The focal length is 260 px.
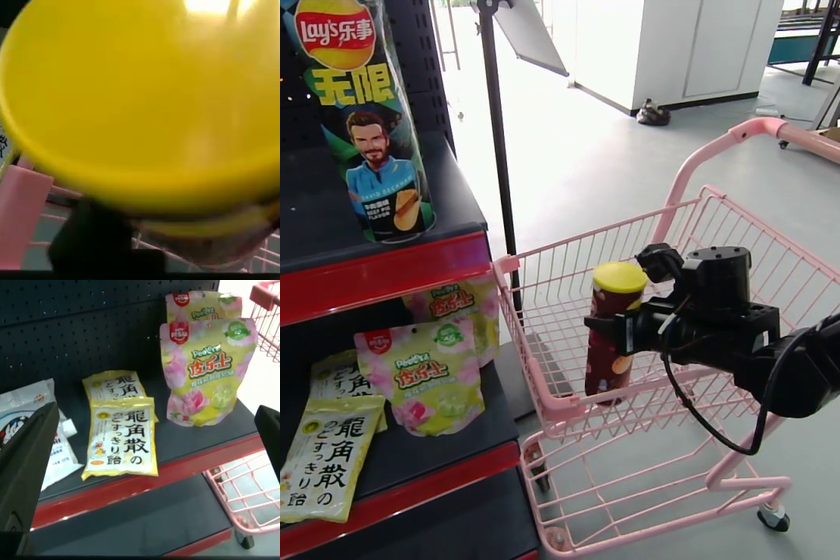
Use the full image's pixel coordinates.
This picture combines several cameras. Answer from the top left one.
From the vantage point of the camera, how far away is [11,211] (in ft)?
0.56

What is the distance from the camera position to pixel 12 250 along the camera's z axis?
17.2cm

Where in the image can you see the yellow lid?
[197,101]

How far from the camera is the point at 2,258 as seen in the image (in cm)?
16.7

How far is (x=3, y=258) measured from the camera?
16.8 cm

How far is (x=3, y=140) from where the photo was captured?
1.621 feet

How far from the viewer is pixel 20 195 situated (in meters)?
0.17

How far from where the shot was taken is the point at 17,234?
0.17 metres
